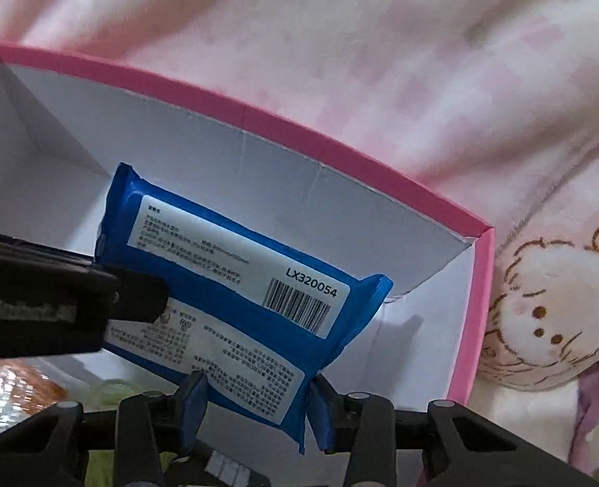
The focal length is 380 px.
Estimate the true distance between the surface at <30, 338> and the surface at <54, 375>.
5.3 in
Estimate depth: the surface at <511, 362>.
8.0 in
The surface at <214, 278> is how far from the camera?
5.3 in
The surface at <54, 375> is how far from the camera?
6.3 in
